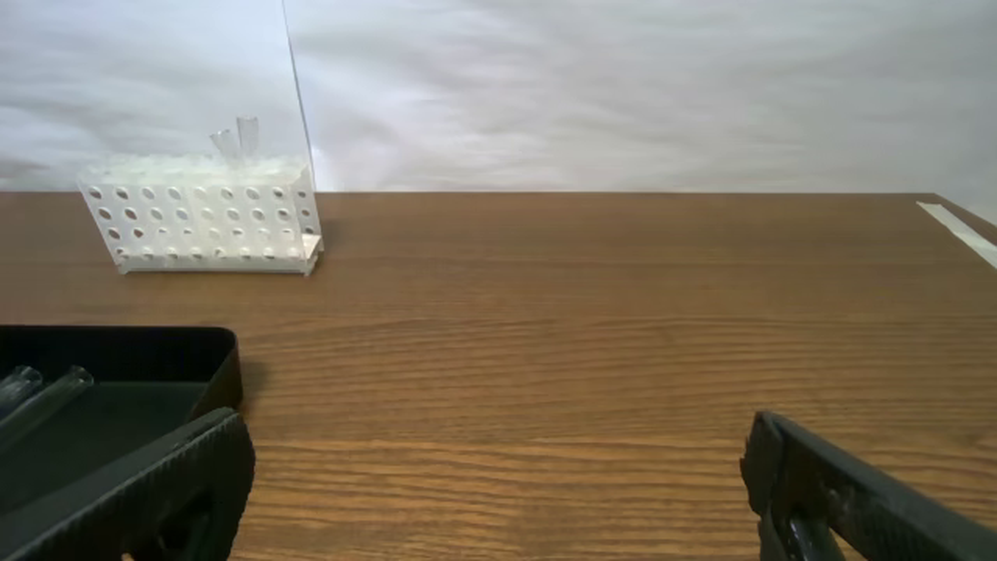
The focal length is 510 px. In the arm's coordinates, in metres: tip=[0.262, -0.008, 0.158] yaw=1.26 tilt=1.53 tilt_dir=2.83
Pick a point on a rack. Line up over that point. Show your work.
Rack: at (200, 220)
Going straight down, the gripper lands: below the picture
Gap right in the picture ≈ -0.265 m
Gap up in the picture ≈ 0.339 m
Picture right, in the arm's axes = (cos(yaw), sin(yaw)) = (cos(1.26), sin(1.26)) = (0.306, 0.952)
Picture up, in the arm's axes = (-sin(yaw), cos(yaw)) = (-0.952, 0.306)
Move = gap right · picture right + gap up · picture up = -0.265 · (0.306, 0.952) + 0.339 · (-0.952, 0.306) = (-0.404, -0.149) m
New position = tip + move = (0.262, -0.008) + (-0.404, -0.149) = (-0.142, -0.157) m
Distance to move = √((-0.404)² + (-0.149)²) = 0.431 m
Already lined up (within 0.02 m)? 0.431 ≥ 0.02, so no
